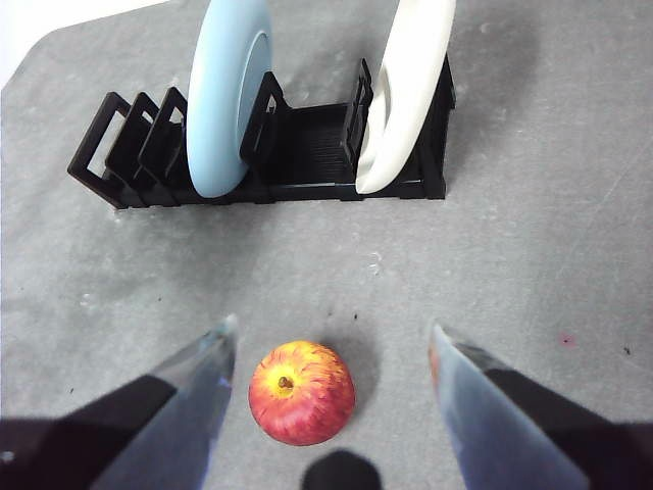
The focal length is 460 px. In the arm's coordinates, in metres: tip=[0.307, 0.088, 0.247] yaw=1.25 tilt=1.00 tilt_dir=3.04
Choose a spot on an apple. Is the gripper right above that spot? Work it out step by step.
Apple: at (302, 393)
Going straight down, the gripper lands at: (439, 462)
Offset right in the picture ~ -0.077 m
Offset up in the picture ~ 0.035 m
Picture right, in the arm's axes = (cos(yaw), sin(yaw)) = (cos(1.25), sin(1.25)) = (0.315, 0.949)
Picture up, in the arm's axes = (-sin(yaw), cos(yaw)) = (-0.949, 0.315)
Move = offset right * picture right + offset up * picture up = -0.077 * (0.315, 0.949) + 0.035 * (-0.949, 0.315) = (-0.057, -0.062) m
Goal = tip + move = (0.307, 0.088) + (-0.057, -0.062) = (0.250, 0.026) m
Distance to move = sqrt((-0.057)**2 + (-0.062)**2) = 0.084 m
Lined up (within 0.02 m)? 0.084 >= 0.02, so no
